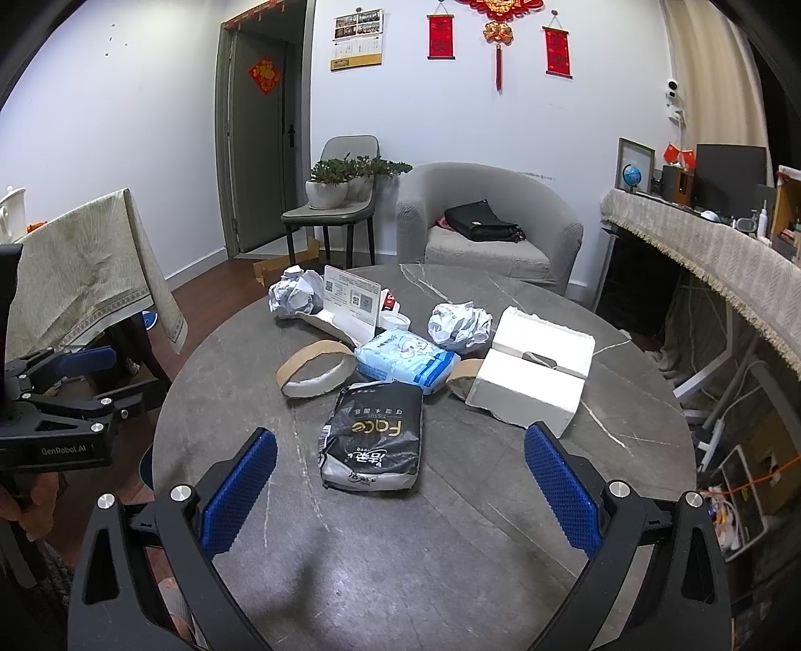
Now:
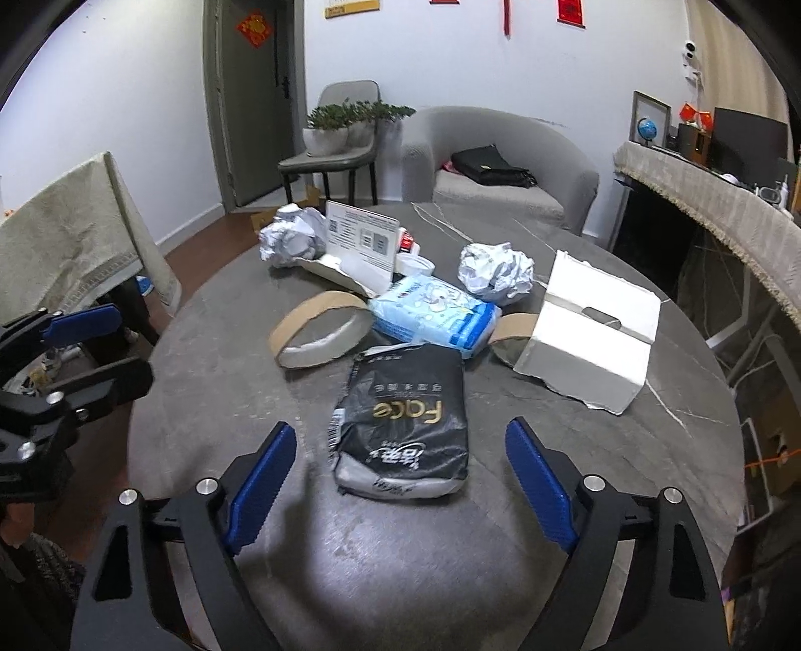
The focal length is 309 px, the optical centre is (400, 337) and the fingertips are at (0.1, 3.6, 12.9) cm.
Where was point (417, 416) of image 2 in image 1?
[383, 431]
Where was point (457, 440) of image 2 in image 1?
[410, 448]
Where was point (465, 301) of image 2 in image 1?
[430, 350]
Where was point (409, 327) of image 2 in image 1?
[384, 369]
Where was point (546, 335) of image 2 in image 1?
[489, 375]
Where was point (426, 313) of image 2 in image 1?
[397, 359]
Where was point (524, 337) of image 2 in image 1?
[471, 377]
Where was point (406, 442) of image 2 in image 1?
[374, 449]
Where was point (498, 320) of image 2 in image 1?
[456, 365]
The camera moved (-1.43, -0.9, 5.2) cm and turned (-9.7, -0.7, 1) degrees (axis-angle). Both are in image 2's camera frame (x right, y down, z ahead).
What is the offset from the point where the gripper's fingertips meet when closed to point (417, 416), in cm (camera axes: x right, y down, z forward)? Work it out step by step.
Match in image 1: (383, 431)
Lens distortion: too large to triangulate
Depth by eye ≈ 12.7 cm
Right of the camera = (x − centre x) × depth / focal length = (417 − 400) × 12.7 / 309 = 0.7 cm
Down from the camera = (y − centre y) × depth / focal length = (416 − 337) × 12.7 / 309 = 3.2 cm
Offset = (right, down, depth) − fingertips = (0.7, 3.2, 12.7) − (0.1, 3.6, 12.9) = (0.6, -0.4, -0.2) cm
Would the fingertips close on that exact spot? yes
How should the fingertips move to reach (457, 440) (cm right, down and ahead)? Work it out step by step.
Match in image 1: (410, 448)
Lens distortion: small
Corrected for the turn = (410, 448) rotated by (9.7, 0.7, -1) degrees = (415, 392)
Disparity in y = 392 − 440 = -48 px
Pixels from centre = 392 − 337 = 55 px
Depth = (focal length × move down − pixels from centre × move ahead) / disparity = (309 × (-0.9) − 55 × 5.2) / (-48) = (-278.1 − 286) / (-48) = -564.1 / (-48) = 11.8 cm
Right of the camera ≈ 2.3 cm
Down from the camera ≈ 4.1 cm
Offset = (right, down, depth) − fingertips = (2.3, 4.1, 11.8) − (0.1, 3.6, 12.9) = (2.2, 0.5, -1.1) cm
Would the fingertips close on that exact spot? maybe
